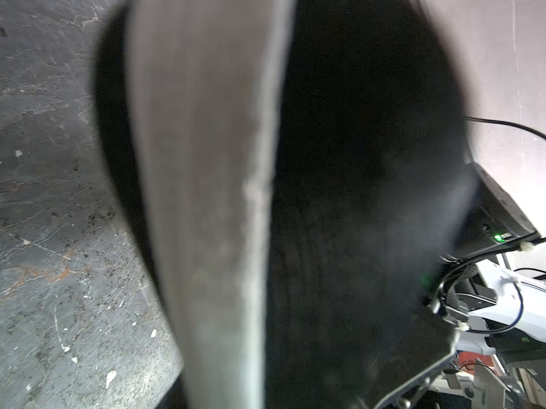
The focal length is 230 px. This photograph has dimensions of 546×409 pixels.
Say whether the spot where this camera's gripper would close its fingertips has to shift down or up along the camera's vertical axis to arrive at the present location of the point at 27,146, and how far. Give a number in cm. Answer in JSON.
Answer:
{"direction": "up", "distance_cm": 9.9}

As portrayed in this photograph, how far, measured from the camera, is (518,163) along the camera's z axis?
0.592m

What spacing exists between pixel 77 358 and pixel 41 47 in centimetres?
30.7

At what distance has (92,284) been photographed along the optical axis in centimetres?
22.5

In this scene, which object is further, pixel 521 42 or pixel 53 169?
pixel 521 42

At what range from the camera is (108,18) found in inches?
12.68

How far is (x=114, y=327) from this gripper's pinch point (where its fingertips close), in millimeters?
222

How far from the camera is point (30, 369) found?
17.6 centimetres

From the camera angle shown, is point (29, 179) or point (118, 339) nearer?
point (29, 179)

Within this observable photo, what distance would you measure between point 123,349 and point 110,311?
4.0cm

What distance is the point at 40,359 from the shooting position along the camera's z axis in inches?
7.14

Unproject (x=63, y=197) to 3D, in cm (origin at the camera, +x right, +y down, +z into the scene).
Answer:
(-21.3, -0.7, 22.1)

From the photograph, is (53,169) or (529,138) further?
(529,138)

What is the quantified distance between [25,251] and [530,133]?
3.056 ft

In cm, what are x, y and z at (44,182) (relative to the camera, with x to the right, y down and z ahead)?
(-22.3, -2.0, 21.0)

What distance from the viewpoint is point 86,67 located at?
0.275 metres

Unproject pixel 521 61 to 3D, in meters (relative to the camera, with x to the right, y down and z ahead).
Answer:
(0.573, -0.310, 0.547)

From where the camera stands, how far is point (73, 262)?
21.6 cm

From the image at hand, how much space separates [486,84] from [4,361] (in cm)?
91.6

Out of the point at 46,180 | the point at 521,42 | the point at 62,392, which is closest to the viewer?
the point at 62,392

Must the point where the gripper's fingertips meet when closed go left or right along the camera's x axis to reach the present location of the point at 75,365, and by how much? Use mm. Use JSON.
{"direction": "left", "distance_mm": 170}

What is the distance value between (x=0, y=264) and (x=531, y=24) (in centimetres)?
96.9

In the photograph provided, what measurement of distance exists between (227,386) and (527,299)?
365 millimetres

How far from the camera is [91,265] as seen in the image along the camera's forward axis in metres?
0.228

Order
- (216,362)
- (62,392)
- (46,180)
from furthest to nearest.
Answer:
(46,180)
(62,392)
(216,362)

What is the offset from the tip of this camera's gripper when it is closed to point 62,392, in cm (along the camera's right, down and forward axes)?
(-17.2, 10.1, 9.1)

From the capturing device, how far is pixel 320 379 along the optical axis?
0.050m
